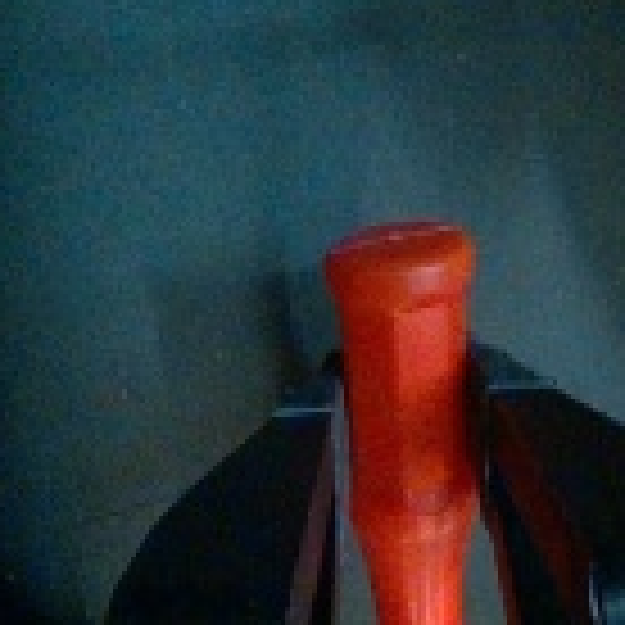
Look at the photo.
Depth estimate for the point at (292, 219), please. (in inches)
Roughly 7.2 in.
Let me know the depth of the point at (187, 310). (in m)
Its depth is about 0.184 m.
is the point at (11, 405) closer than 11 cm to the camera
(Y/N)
N
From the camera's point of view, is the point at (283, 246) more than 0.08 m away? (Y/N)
Y
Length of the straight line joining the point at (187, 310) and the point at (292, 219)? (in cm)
It comes to 3.1 cm.
